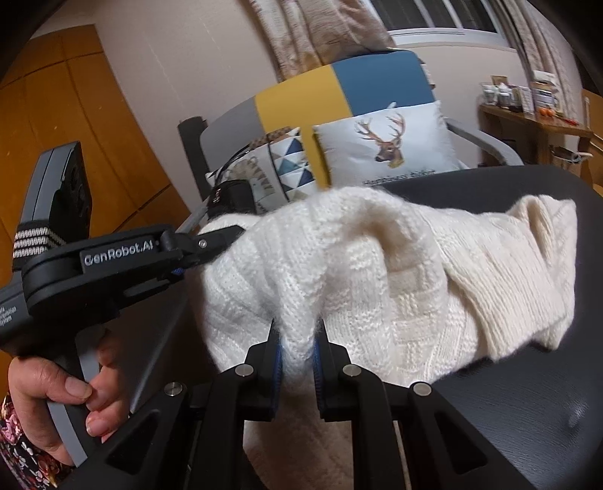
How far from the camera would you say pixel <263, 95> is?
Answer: approx. 0.838 m
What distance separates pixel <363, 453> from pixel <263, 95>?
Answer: approx. 1.144 m
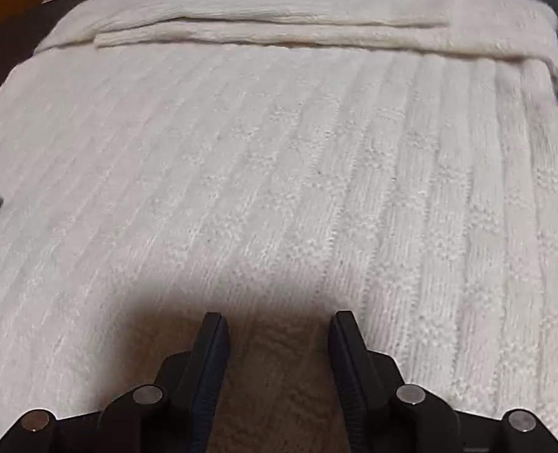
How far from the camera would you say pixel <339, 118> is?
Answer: approx. 0.191 m
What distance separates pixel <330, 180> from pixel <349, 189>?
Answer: approx. 0.010 m
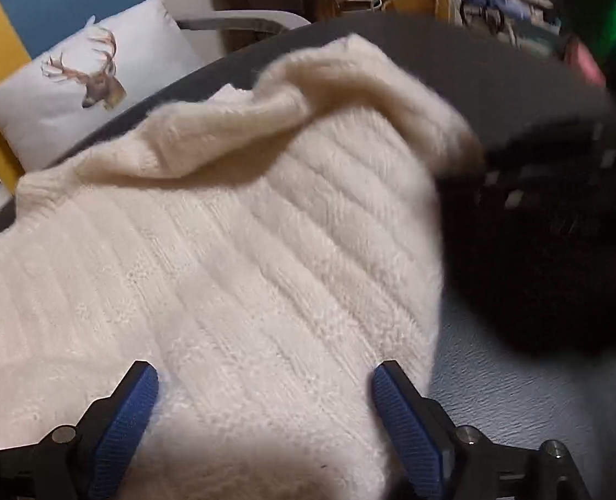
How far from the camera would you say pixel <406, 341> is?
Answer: approx. 0.113 m
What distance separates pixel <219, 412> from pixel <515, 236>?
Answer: approx. 0.161 m
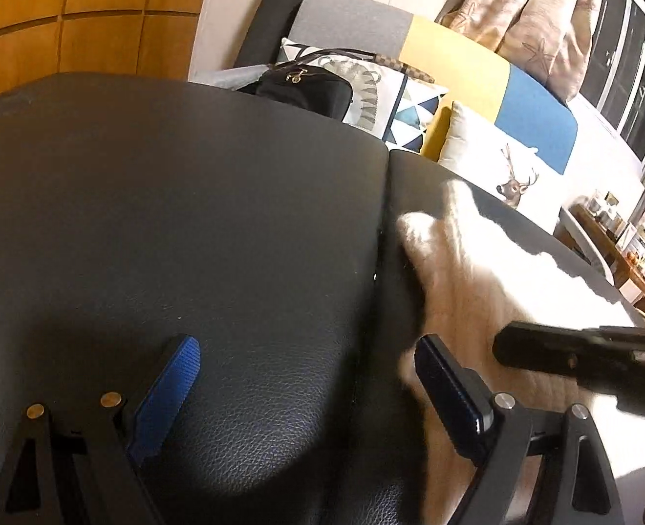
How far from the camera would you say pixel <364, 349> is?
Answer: approx. 0.159 m
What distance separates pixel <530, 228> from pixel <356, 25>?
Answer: approx. 0.825 m
